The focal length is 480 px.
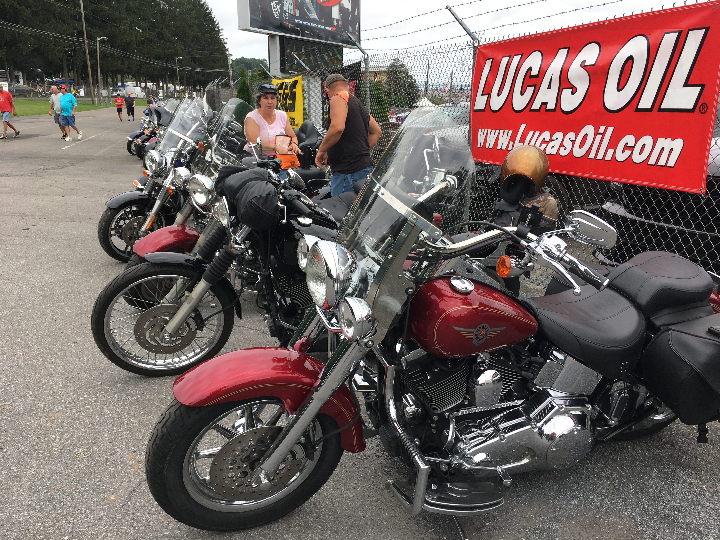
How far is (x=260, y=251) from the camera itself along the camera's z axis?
273 cm

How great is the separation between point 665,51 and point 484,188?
1.87 metres

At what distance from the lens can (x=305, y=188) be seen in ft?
12.2

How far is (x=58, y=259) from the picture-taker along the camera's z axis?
490 centimetres

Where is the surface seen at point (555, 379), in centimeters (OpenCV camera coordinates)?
(80, 45, 198)

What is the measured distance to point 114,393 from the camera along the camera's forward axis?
9.23 feet

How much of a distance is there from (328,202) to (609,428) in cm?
232

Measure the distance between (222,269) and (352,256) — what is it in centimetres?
134

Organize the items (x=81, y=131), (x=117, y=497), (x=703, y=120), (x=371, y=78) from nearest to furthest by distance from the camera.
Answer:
1. (x=117, y=497)
2. (x=703, y=120)
3. (x=371, y=78)
4. (x=81, y=131)

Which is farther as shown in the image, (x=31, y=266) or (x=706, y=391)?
(x=31, y=266)

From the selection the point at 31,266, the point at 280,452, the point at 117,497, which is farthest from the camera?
the point at 31,266

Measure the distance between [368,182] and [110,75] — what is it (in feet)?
286

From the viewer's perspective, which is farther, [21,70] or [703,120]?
[21,70]

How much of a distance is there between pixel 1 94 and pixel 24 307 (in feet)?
48.2

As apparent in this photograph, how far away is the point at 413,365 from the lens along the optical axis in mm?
1787

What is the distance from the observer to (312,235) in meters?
1.88

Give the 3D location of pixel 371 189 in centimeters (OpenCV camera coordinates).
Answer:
(4, -29, 175)

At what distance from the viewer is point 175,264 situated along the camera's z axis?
289cm

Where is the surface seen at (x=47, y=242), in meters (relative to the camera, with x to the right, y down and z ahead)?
(-3.49, -0.31, 5.39)

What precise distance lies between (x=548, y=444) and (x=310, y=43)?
17.8m

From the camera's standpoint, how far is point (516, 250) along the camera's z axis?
1896 mm

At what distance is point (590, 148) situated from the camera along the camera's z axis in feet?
11.4

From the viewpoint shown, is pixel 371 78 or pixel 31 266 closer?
pixel 31 266
